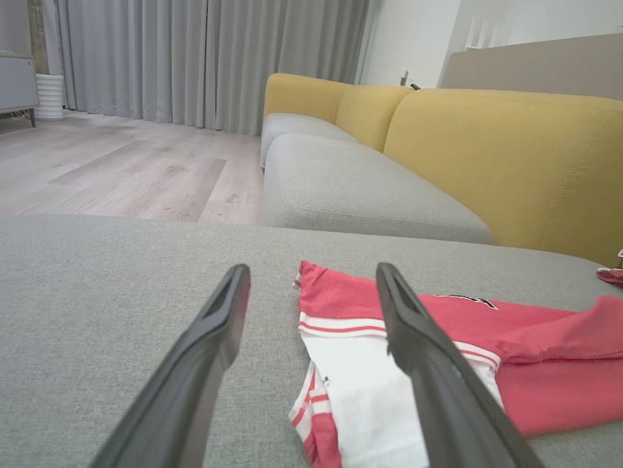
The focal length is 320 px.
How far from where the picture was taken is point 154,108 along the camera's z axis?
11.125ft

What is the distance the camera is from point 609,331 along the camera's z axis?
295mm

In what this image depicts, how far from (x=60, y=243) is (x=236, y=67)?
3.518m

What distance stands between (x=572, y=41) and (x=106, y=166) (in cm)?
218.7

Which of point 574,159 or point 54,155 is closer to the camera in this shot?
point 574,159

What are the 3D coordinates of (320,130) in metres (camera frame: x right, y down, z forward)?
(0.053, -0.621, 1.935)

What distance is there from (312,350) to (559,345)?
216mm

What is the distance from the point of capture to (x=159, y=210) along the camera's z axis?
4.452ft

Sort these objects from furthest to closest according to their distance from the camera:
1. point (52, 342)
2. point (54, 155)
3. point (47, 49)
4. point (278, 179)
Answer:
point (47, 49) > point (54, 155) > point (278, 179) > point (52, 342)

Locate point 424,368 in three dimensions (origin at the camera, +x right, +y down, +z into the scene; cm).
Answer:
(2.6, 3.1, 7.2)

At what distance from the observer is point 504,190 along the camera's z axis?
0.832 metres

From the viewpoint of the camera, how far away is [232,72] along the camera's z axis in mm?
3363

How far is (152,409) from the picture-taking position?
0.055 metres

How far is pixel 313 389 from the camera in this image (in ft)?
0.645

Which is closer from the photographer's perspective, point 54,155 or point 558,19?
point 558,19

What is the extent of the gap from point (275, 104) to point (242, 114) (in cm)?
79.8

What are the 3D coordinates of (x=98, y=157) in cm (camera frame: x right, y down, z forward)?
(-131.2, -47.1, 193.1)

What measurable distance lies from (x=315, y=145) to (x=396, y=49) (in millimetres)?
1711

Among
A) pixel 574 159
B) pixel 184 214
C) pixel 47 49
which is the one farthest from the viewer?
pixel 47 49

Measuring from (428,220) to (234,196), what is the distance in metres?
1.171

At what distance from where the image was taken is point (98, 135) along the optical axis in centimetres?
246.8

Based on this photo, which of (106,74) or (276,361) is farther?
(106,74)

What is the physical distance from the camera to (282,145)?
128.5 centimetres
